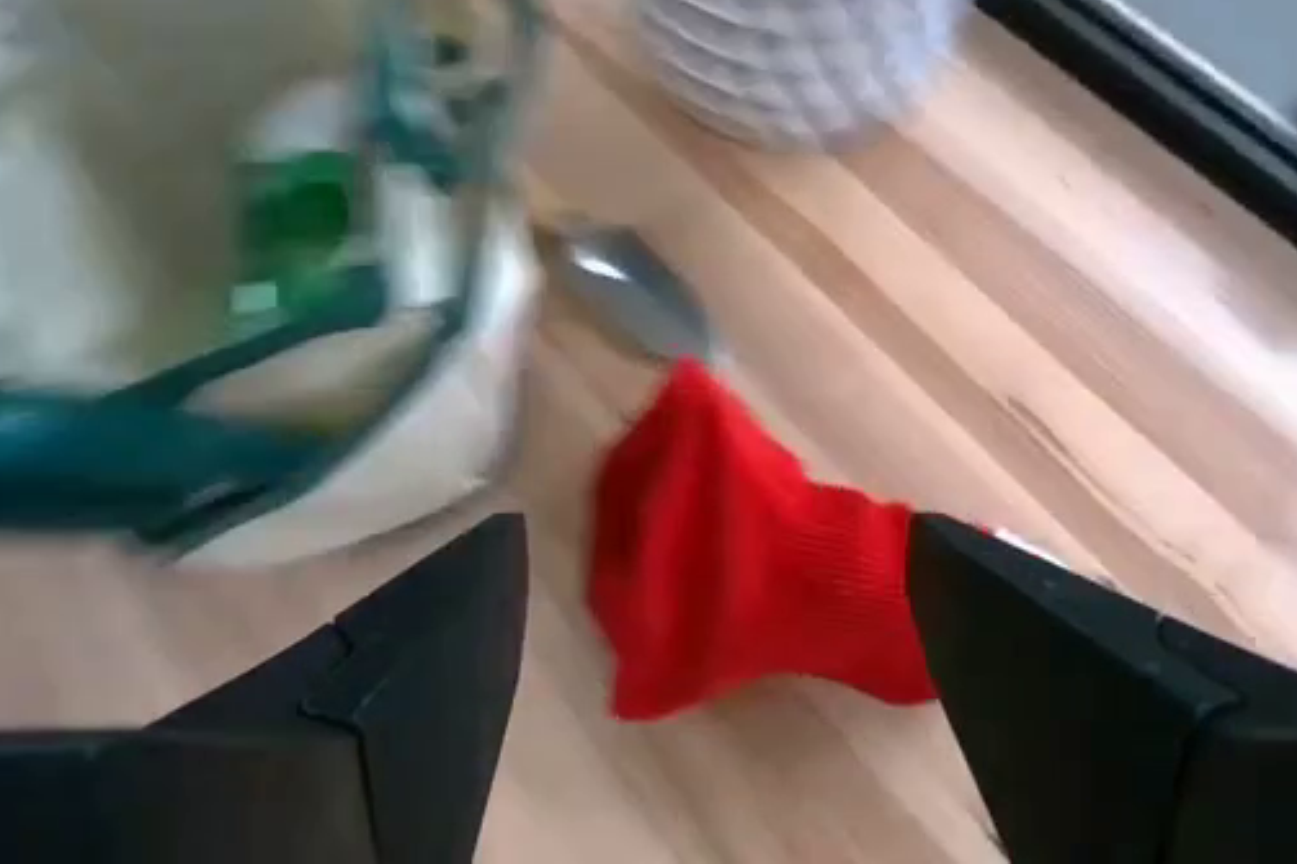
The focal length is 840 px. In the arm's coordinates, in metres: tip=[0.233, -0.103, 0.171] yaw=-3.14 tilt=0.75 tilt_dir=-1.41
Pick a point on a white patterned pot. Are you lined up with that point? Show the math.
White patterned pot: at (795, 24)
Going straight down, the gripper lands at: (756, 641)
Gap right in the picture ~ 0.020 m
Gap up in the picture ~ 0.188 m
Picture right, in the arm's axes = (cos(yaw), sin(yaw)) = (cos(-3.14), sin(-3.14)) = (-1.000, -0.002)
Picture up, in the arm's axes = (-sin(yaw), cos(yaw)) = (0.002, -1.000)
Move = gap right * picture right + gap up * picture up = 0.020 * (-1.000, -0.002) + 0.188 * (0.002, -1.000) = (-0.020, -0.188) m
New position = tip + move = (0.233, -0.103) + (-0.020, -0.188) = (0.213, -0.291) m
Length of the move = sqrt((-0.020)**2 + (-0.188)**2) = 0.189 m
Lined up (within 0.02 m)? 0.189 >= 0.02, so no
